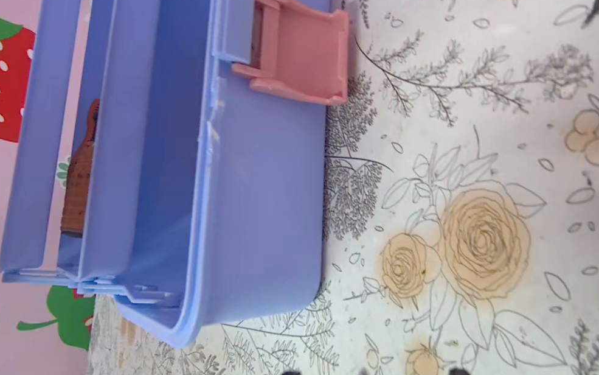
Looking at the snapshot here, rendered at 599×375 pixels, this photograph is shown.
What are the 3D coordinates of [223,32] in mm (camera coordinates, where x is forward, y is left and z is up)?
(192, 33, 66)

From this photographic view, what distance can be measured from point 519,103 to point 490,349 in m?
0.083

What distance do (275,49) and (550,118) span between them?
133 mm

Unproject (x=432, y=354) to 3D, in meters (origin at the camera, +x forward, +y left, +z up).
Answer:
(0.161, -0.054, -0.062)

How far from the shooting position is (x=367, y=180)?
203 millimetres

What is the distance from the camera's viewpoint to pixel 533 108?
0.131 meters

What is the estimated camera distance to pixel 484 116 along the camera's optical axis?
0.485 ft

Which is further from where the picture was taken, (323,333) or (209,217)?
(323,333)

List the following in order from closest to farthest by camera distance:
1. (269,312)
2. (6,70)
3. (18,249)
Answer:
1. (269,312)
2. (18,249)
3. (6,70)

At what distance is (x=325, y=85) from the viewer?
217mm

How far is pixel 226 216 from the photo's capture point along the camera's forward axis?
19.1 cm

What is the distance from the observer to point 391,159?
0.190 metres

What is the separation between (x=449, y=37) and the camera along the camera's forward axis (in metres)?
0.166

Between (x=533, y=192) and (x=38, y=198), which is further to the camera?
(x=38, y=198)

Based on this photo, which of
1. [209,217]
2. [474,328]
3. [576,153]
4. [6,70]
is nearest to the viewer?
[576,153]

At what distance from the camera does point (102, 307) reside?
69.9 cm

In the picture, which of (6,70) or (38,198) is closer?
(38,198)

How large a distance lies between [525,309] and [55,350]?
2.756ft

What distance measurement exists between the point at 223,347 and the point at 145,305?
0.310 ft

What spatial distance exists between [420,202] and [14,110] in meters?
0.784

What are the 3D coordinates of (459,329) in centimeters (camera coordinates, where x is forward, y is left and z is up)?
(15.0, -6.1, -5.0)

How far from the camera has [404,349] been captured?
17.3cm
